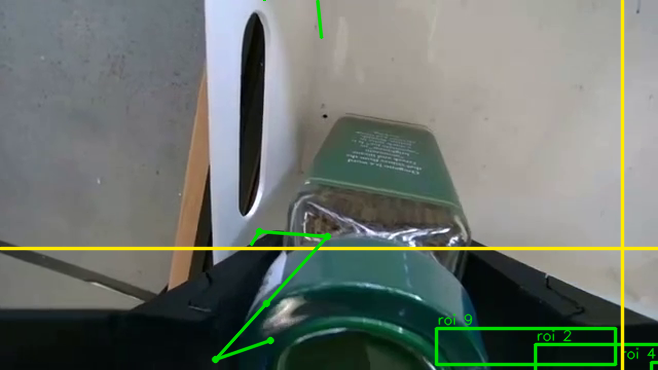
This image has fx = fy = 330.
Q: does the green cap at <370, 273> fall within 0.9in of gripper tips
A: Nope.
